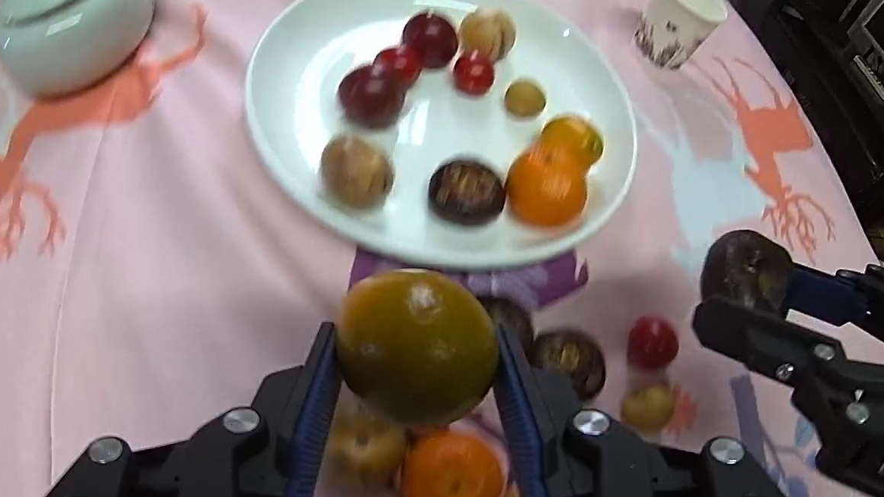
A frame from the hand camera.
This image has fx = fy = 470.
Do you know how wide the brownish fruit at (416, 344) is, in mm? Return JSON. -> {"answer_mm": 38}
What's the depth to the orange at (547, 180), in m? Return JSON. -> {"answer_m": 0.243}
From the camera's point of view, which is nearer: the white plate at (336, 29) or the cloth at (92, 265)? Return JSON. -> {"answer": "cloth"}
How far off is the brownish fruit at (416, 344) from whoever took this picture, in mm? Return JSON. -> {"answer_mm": 98}
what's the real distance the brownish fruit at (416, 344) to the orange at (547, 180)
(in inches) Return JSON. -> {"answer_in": 6.6}
